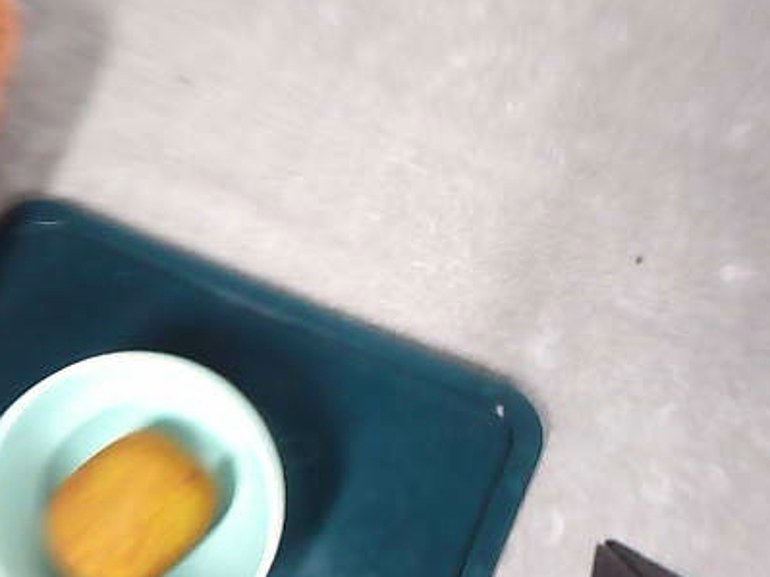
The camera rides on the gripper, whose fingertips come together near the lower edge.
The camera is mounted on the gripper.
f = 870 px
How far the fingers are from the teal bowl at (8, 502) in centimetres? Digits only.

25

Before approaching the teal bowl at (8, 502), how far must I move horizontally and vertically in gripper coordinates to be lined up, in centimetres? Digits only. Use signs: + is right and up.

-11, -11

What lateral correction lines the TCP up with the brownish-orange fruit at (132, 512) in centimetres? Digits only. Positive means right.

-6

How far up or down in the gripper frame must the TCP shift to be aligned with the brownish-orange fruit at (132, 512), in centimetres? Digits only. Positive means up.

-11

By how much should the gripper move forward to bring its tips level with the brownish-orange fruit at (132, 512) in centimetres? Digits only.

20

